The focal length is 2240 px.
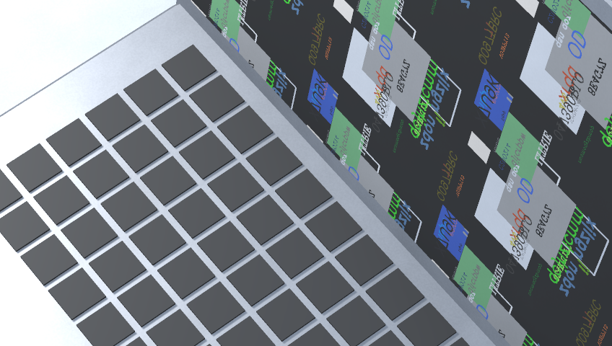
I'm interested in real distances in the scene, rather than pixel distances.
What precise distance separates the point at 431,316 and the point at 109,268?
125mm

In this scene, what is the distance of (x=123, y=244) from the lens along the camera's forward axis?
2.848ft

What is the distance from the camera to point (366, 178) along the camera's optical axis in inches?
34.06

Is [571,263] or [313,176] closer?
[571,263]

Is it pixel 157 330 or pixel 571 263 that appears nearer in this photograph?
pixel 571 263

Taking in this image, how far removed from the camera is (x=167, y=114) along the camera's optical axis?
2.947 ft

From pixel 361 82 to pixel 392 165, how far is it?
1.34 inches

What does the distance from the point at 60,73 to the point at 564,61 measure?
0.885 feet

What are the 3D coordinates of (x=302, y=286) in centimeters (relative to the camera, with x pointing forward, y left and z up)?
(85.7, 0.2, -4.3)

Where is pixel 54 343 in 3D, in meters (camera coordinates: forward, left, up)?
(0.848, 0.095, -0.065)

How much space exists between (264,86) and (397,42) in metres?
0.107

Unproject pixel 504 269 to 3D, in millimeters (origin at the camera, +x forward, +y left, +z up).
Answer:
(813, -72, -35)

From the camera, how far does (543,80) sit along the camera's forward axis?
74.3 cm

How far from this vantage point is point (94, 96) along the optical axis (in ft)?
2.969

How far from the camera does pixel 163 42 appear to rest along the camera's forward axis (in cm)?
91.8

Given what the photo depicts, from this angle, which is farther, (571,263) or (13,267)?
(13,267)

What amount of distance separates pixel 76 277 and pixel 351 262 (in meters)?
0.106

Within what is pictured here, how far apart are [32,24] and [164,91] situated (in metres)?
0.073

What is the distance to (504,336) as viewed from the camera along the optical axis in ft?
2.735

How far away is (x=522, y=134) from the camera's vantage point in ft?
2.516

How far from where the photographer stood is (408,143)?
32.63 inches
